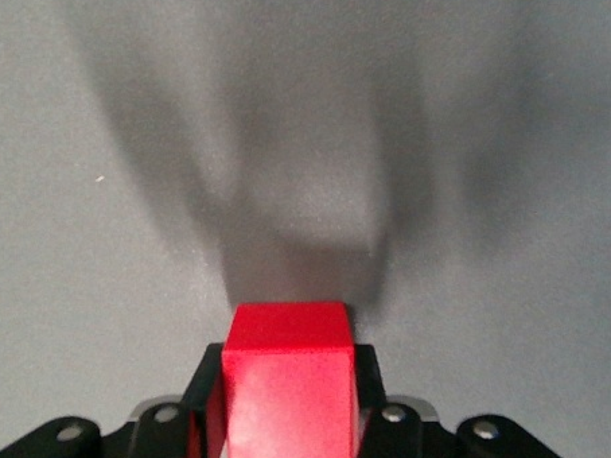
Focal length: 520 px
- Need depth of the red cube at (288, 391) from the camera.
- About 0.143 m
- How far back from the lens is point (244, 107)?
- About 0.139 m
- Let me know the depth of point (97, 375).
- About 0.179 m
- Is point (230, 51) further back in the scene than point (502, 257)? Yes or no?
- No
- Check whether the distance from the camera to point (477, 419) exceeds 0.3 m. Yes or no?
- No
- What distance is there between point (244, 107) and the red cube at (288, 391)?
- About 0.077 m
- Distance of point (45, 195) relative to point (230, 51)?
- About 0.069 m
